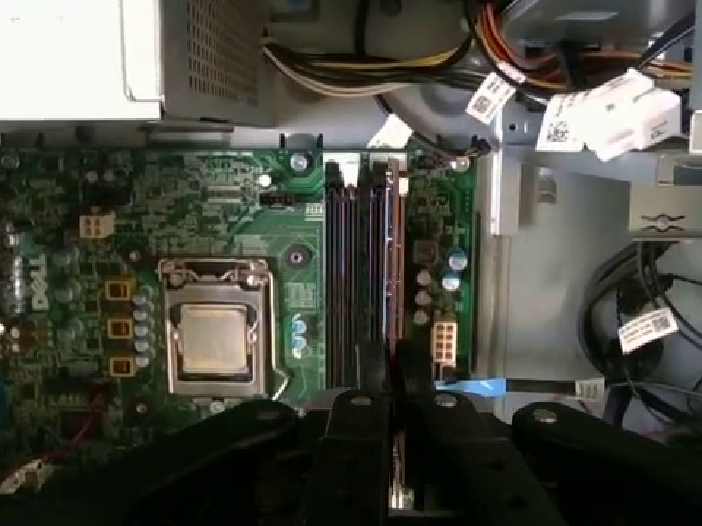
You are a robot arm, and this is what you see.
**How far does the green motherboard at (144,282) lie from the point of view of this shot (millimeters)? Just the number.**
268

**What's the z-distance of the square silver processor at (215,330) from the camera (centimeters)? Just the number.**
26.6

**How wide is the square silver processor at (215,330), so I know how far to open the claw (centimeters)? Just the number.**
3.1

